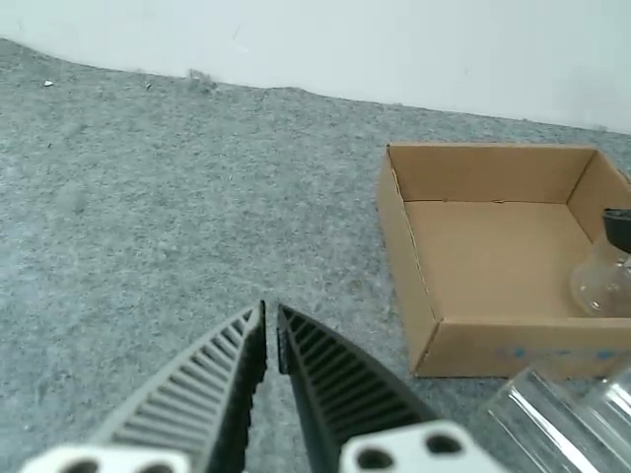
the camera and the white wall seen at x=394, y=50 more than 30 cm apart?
yes
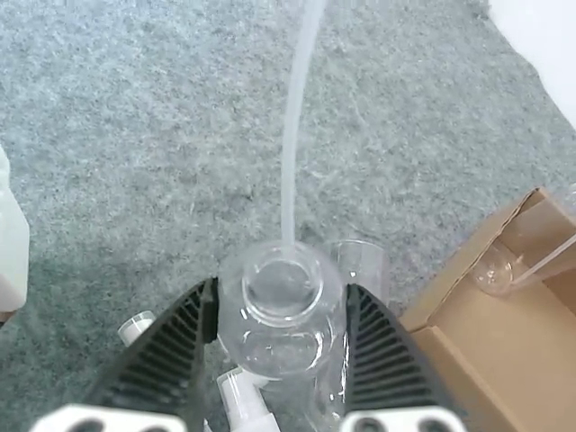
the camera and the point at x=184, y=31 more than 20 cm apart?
yes
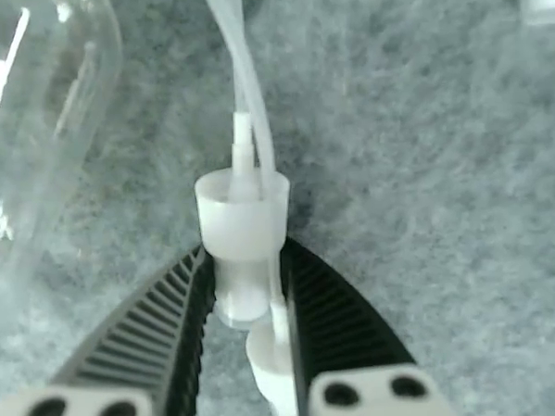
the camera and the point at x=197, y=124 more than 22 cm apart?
no
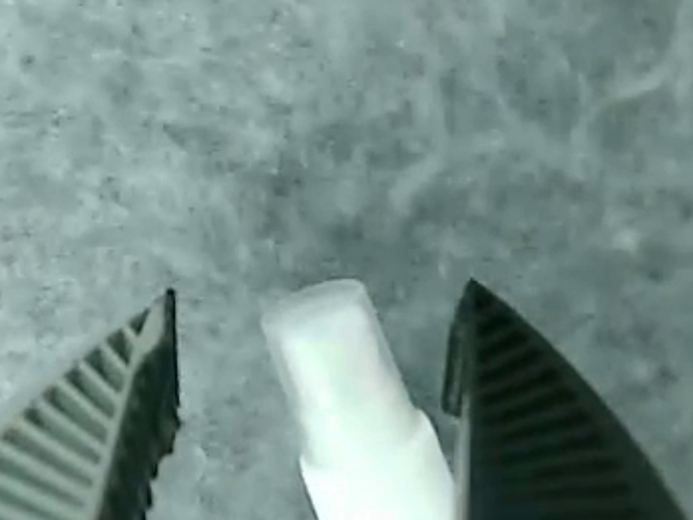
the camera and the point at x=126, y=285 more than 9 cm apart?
yes
